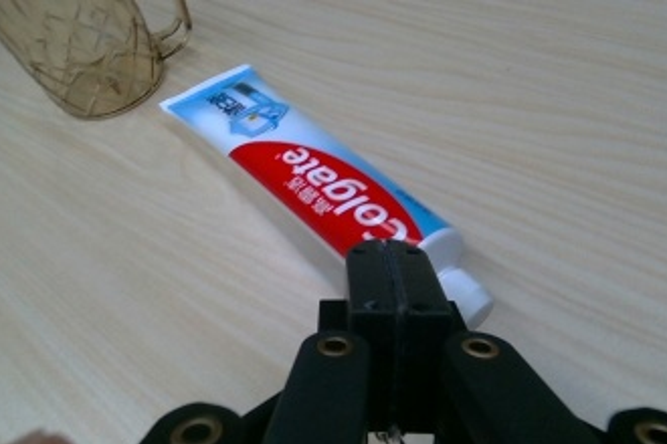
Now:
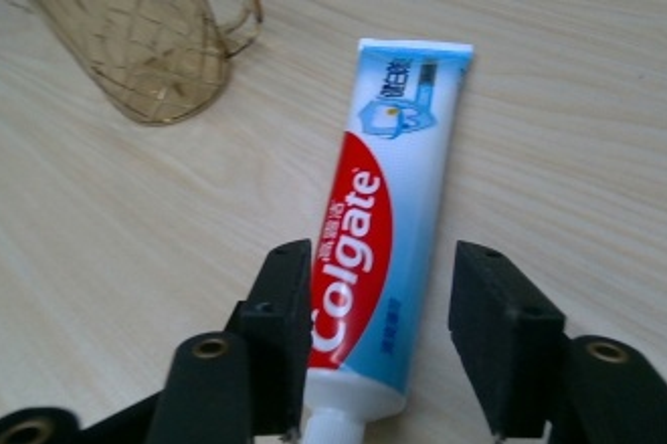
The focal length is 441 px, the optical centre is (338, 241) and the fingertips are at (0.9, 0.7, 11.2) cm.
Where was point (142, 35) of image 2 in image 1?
[79, 39]
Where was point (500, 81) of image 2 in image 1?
[394, 75]
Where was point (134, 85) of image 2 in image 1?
[71, 82]
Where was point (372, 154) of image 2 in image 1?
[276, 141]
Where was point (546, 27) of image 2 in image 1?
[435, 30]
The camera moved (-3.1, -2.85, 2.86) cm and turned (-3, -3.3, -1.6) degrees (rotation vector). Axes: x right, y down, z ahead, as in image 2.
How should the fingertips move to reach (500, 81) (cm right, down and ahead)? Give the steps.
Same point in image 1: (394, 75)
Lens distortion: small
With the camera's turn undone = (394, 75) rotated by (3, 3.3, 1.6) degrees = (427, 48)
Parallax in x = 427 - 500 = -73 px
Pixels from centre = 427 - 338 = 89 px
Depth = (focal length * move right - pixels from centre * move ahead) / parallax = (441 * (-3.1) - 89 * 2.86) / (-73) = (-1367.1 - 254.54) / (-73) = -1621.64 / (-73) = 22.2 cm
Right of the camera = (x - centre x) * depth / focal length = (500 - 338) * 22.2 / 441 = 8.2 cm
Down from the camera = (y - centre y) * depth / focal length = (81 - 241) * 22.2 / 441 = -8.1 cm
Offset = (right, down, depth) - fingertips = (8.2, -8.1, 22.2) - (0.9, 0.7, 11.2) = (7.3, -8.8, 11.0) cm
If I closed now, would that point be between the fingertips? no
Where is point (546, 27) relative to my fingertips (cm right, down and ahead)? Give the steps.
Same point in image 1: (435, 30)
Lens distortion: small
With the camera's turn undone = (435, 30) rotated by (3, 3.3, 1.6) degrees = (472, 1)
Parallax in x = 472 - 546 = -74 px
Pixels from centre = 472 - 338 = 134 px
Depth = (focal length * move right - pixels from centre * move ahead) / parallax = (441 * (-3.1) - 134 * 2.86) / (-74) = (-1367.1 - 383.24) / (-74) = -1750.34 / (-74) = 23.7 cm
Right of the camera: about 11.2 cm
Down from the camera: about -11.6 cm
Offset = (right, down, depth) - fingertips = (11.2, -11.6, 23.7) - (0.9, 0.7, 11.2) = (10.3, -12.3, 12.5) cm
If I closed now, would that point be between the fingertips? no
